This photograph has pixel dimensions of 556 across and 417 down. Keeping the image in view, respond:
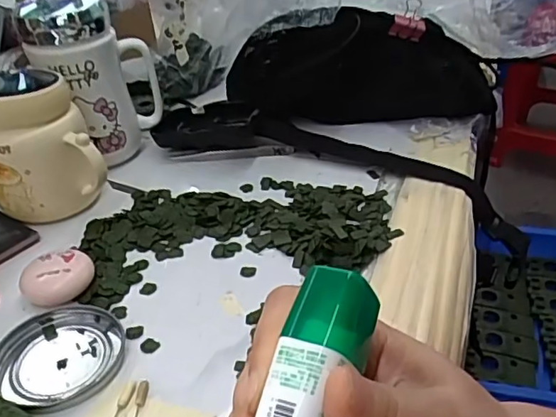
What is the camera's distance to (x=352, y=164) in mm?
516

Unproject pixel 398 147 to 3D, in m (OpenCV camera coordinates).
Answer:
(0.117, -0.058, 0.535)

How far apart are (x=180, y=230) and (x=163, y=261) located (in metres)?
0.035

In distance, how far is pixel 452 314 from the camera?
363 millimetres

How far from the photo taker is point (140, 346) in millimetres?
356

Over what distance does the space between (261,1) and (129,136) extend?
0.582ft

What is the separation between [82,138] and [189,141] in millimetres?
123

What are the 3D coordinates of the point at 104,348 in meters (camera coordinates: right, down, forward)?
(-0.112, 0.091, 0.358)

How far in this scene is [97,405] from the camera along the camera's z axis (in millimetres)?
321

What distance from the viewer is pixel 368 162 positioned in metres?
0.513

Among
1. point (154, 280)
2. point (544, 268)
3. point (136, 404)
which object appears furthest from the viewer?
point (544, 268)

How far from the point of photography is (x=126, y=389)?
32.6 centimetres

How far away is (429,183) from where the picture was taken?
47.9cm

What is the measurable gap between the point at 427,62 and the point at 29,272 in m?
0.421

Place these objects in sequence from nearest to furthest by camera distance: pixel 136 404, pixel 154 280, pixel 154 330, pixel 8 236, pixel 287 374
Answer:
pixel 287 374, pixel 136 404, pixel 154 330, pixel 154 280, pixel 8 236

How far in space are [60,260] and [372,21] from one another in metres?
0.361

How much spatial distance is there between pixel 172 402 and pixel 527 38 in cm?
49.6

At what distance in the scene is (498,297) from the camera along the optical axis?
864 mm

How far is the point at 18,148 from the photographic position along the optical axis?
432mm

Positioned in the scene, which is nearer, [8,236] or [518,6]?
[8,236]

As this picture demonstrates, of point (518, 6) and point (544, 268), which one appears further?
point (544, 268)

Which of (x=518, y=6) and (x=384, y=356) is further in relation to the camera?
(x=518, y=6)

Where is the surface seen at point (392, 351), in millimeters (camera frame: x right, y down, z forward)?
(45, 57, 212)
